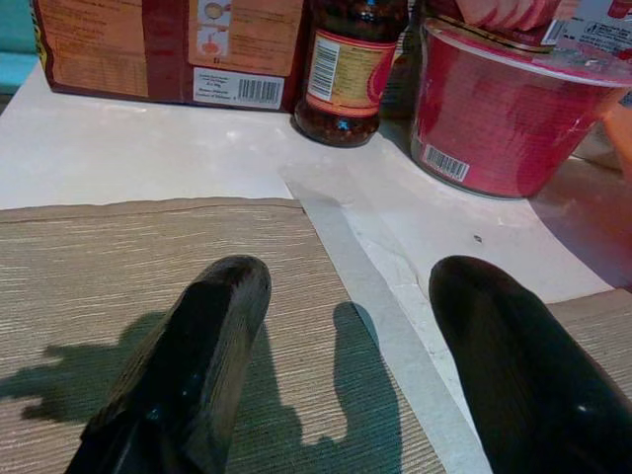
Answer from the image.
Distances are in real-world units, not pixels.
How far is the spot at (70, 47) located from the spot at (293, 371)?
about 10.0 inches
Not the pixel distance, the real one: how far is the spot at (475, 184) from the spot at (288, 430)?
about 8.0 inches
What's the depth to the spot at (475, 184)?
about 10.4 inches
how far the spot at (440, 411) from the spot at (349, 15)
about 8.4 inches
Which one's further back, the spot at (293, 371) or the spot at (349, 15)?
the spot at (349, 15)
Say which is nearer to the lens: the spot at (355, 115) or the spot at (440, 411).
the spot at (440, 411)
